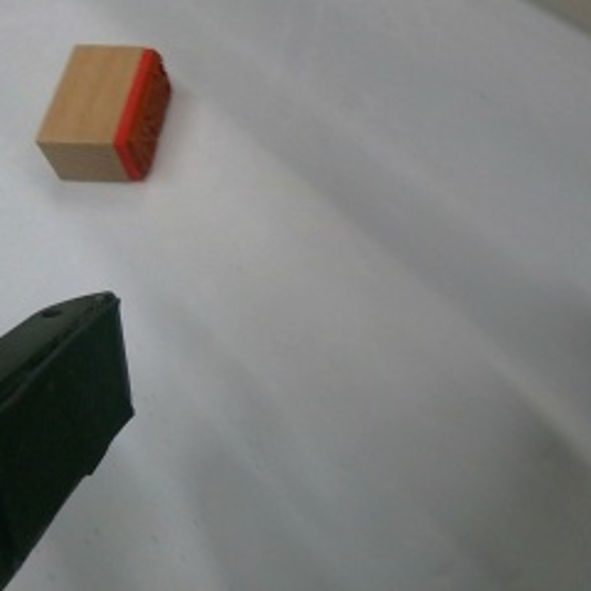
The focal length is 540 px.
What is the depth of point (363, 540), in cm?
10.2
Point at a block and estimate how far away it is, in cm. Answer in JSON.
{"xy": [104, 114], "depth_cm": 13.4}
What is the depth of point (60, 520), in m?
0.104
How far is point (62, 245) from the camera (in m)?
0.133
